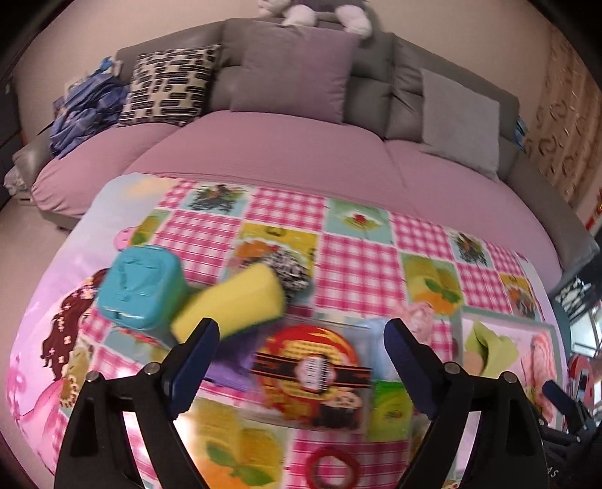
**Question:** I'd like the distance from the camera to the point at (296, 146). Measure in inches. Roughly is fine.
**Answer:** Depth: 22 inches.

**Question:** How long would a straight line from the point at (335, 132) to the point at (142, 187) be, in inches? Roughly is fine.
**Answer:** roughly 23 inches

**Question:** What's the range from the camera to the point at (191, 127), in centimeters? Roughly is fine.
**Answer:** Close to 62 centimeters.

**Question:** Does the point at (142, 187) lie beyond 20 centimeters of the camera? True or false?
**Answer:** true

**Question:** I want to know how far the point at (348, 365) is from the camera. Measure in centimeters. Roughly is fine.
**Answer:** 17 centimeters or so.

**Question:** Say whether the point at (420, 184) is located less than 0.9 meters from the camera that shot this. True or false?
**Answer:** true

